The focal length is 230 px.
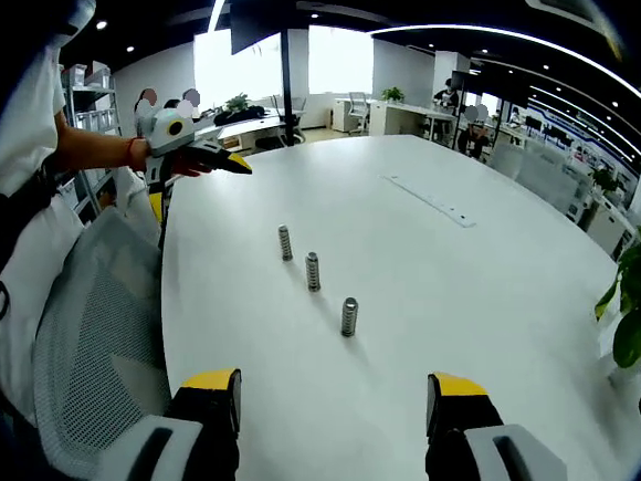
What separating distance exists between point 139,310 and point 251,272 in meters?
0.200

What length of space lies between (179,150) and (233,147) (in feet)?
13.727

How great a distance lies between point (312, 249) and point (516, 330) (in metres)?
0.346

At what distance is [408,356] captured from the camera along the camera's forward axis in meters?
0.225

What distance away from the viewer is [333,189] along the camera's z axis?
1.819 feet

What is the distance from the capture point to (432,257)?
0.356 m

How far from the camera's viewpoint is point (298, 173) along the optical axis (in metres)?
0.654

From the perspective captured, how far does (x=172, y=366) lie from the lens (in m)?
0.213

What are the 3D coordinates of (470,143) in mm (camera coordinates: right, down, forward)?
(2812, -1947, 3549)

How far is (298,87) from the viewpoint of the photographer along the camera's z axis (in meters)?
4.031

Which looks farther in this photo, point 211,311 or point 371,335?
point 211,311

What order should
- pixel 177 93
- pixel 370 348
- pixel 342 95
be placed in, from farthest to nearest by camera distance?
pixel 342 95 > pixel 177 93 > pixel 370 348

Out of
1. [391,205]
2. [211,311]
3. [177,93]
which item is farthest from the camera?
[177,93]

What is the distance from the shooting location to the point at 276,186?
58.3 cm

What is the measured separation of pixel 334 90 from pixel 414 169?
15.781ft

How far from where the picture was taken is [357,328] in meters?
0.260

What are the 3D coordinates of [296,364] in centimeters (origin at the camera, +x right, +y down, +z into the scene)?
(-2.6, 13.2, 22.6)

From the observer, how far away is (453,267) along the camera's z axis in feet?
1.104

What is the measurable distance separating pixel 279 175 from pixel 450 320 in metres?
0.562

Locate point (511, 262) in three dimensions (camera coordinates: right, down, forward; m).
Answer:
(0.363, 0.032, 0.338)

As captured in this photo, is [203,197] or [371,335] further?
[203,197]

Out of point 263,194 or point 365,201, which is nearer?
point 365,201

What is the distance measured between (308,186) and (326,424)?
1.665 ft
